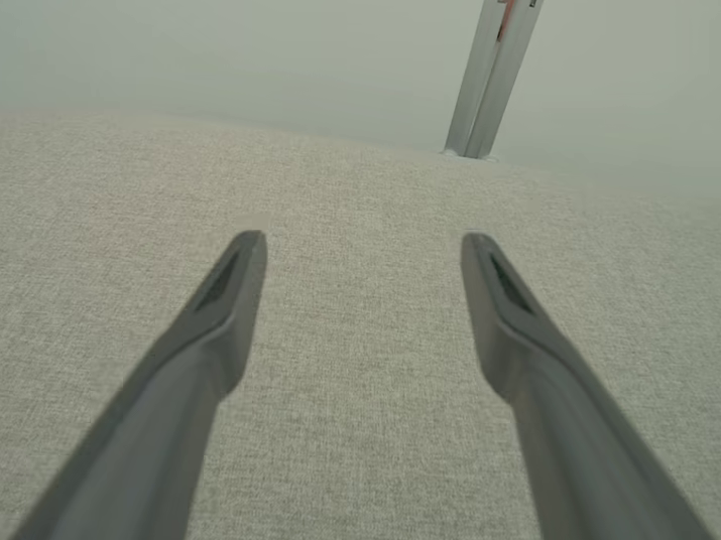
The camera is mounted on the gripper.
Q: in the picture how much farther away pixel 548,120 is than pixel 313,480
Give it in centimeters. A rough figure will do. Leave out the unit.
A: 54
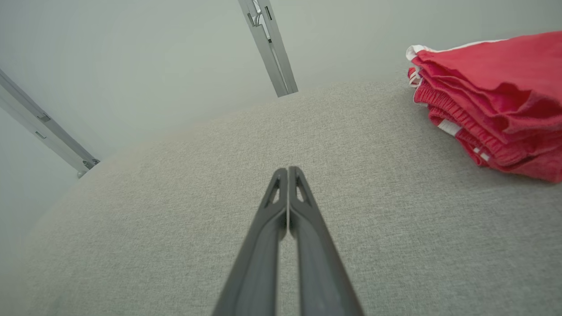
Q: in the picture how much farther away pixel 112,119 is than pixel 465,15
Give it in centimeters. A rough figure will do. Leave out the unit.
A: 33
